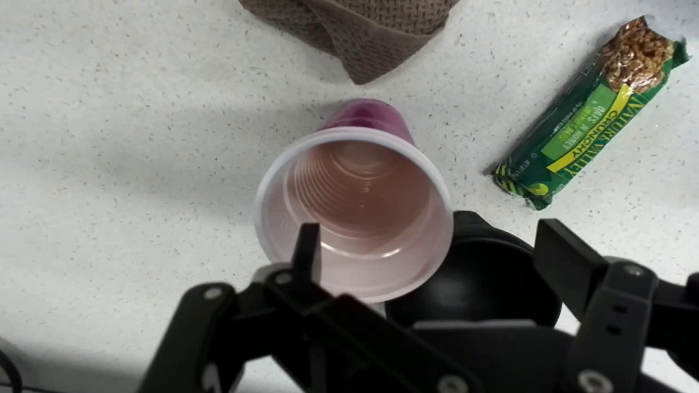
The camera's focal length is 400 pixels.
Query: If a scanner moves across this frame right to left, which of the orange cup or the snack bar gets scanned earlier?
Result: The snack bar.
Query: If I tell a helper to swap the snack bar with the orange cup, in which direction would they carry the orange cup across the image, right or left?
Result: Right.
